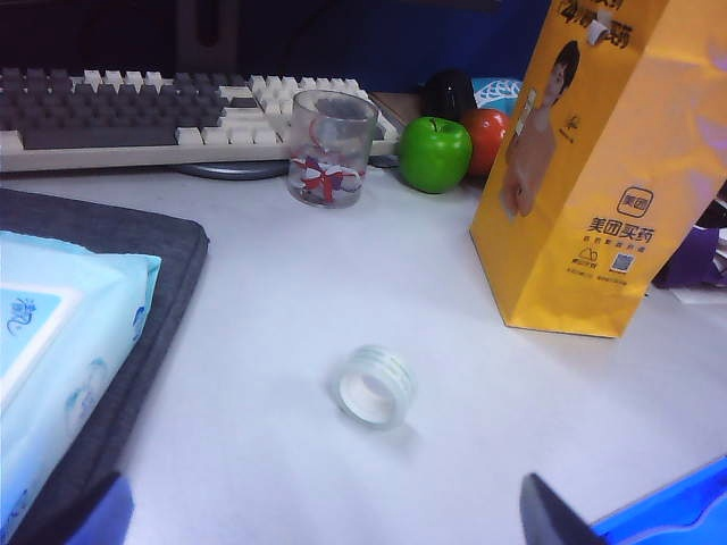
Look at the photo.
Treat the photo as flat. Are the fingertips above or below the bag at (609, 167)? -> below
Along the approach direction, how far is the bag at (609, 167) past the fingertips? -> ~25 cm
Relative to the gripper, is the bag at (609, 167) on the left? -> no
